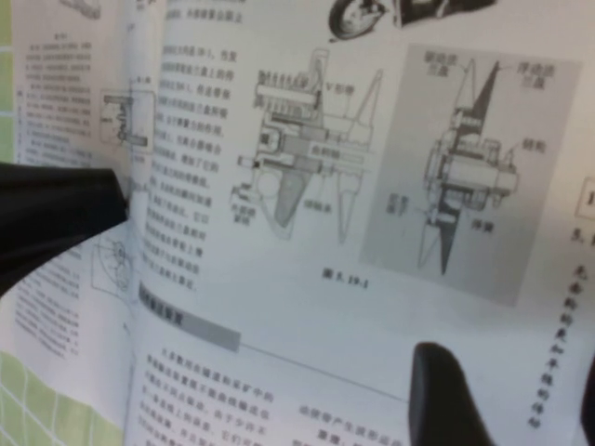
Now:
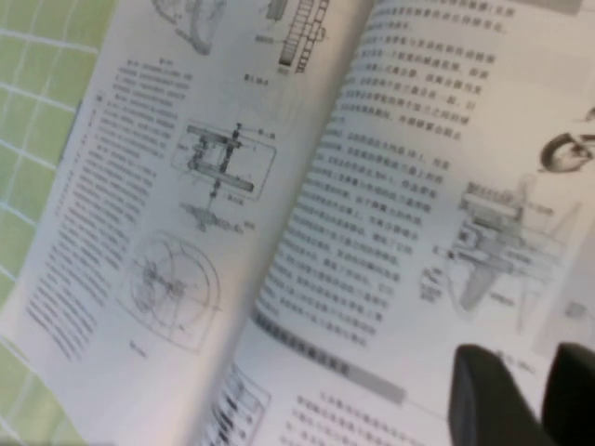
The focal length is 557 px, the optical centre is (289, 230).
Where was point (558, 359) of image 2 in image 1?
on the gripper
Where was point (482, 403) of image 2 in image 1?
on the gripper
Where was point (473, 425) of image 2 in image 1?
on the gripper
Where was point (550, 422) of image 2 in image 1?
on the gripper
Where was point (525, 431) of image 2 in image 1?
on the gripper
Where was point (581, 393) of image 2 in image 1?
on the gripper
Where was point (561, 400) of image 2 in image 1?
on the gripper
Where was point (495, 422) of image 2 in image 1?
on the gripper
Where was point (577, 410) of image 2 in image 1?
on the gripper
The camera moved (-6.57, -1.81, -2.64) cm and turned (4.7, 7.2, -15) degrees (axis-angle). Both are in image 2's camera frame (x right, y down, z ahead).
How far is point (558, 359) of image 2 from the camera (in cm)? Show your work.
Same point in image 1: it moves with the camera, so can't triangulate
Estimated depth ~ 11.0 cm
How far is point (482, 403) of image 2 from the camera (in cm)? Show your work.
Same point in image 1: it moves with the camera, so can't triangulate
Estimated depth ~ 9.1 cm
